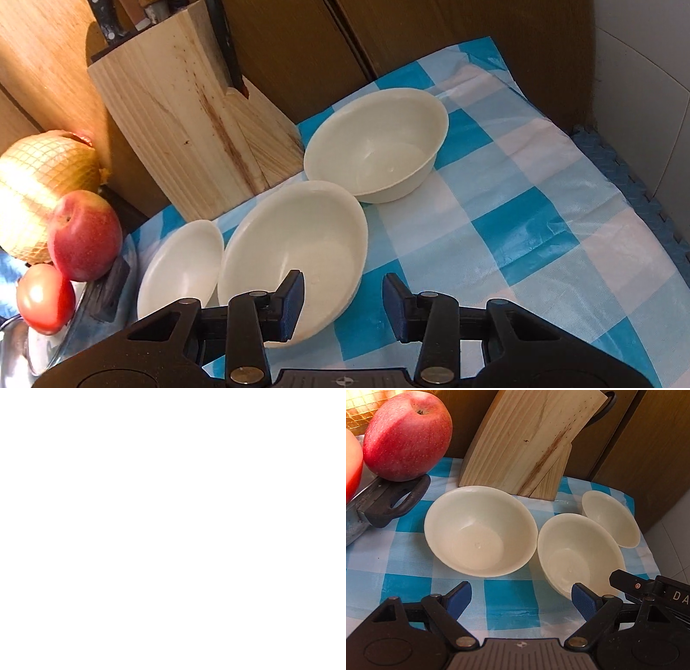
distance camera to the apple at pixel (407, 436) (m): 0.114
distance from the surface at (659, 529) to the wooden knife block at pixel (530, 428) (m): 0.595
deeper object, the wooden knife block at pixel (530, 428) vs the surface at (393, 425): wooden knife block at pixel (530, 428)
